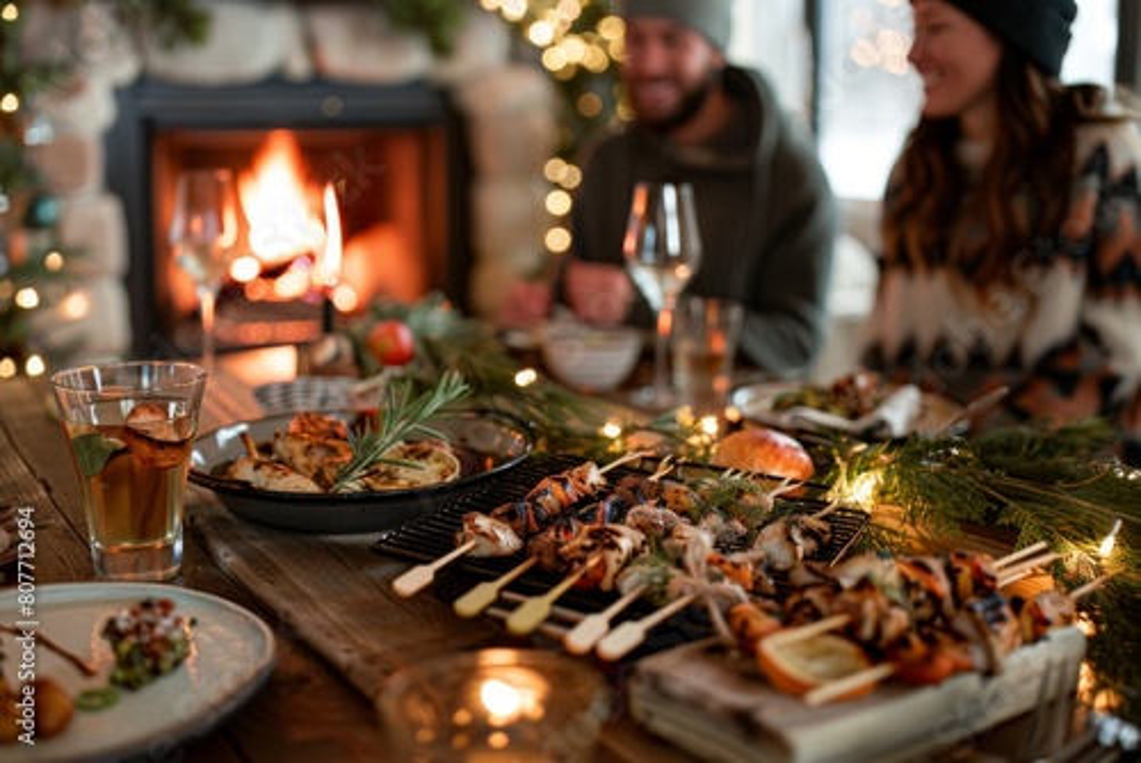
The extra depth of the wine glass near (662, 268) over the glass of amber drink near (133, 460) is 0.6 meters.
Looking through the camera, the spot at (1048, 606) is about 1.2 meters away.
The distance between the camera and the spot at (993, 156) comes out to 2.0 meters.
The picture puts the spot at (1087, 282) at a depth of 2.0 meters.
